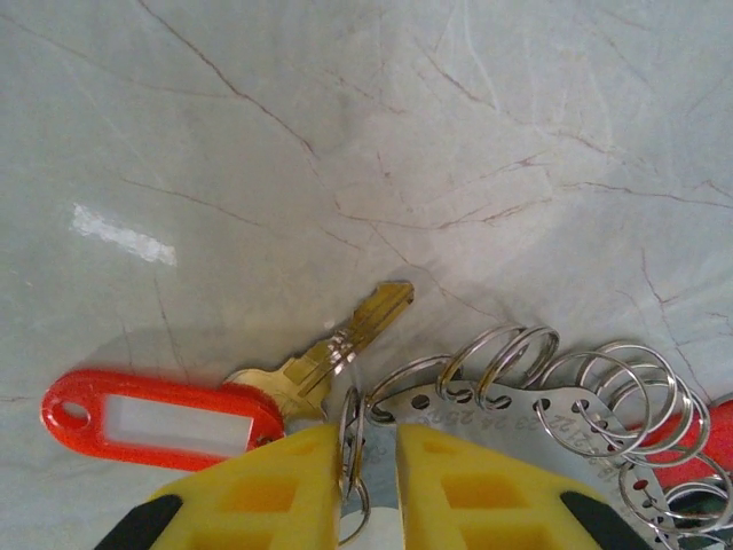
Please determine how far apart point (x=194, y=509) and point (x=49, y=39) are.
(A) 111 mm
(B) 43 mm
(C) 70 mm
(C) 70 mm

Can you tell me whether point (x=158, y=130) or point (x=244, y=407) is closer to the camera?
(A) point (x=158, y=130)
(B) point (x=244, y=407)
(A) point (x=158, y=130)

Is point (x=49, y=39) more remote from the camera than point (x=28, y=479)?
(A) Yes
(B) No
(B) No

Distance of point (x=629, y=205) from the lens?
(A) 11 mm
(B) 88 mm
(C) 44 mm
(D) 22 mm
(B) 88 mm

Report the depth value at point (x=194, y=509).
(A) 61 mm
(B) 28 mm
(A) 61 mm

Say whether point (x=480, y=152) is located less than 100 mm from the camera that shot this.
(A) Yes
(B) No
(A) Yes

